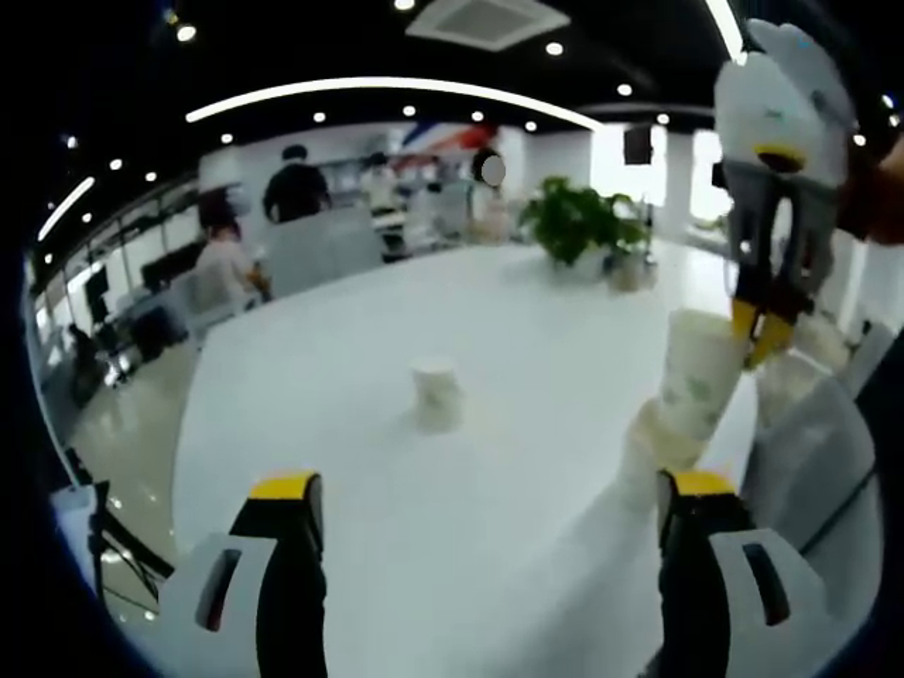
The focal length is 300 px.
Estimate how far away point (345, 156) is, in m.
3.837
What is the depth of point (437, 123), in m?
4.453
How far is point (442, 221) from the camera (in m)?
2.853
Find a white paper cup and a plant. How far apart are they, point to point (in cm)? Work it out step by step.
White paper cup: at (438, 391), depth: about 33.7 cm
Plant: at (572, 219), depth: about 68.4 cm
Difference across the image: about 46.4 cm
Depth difference = 68.4 - 33.7 = 34.7 cm
Total distance = sqrt(difference across the image^2 + depth difference^2) = sqrt(46.4^2 + 34.7^2) = 57.9 cm
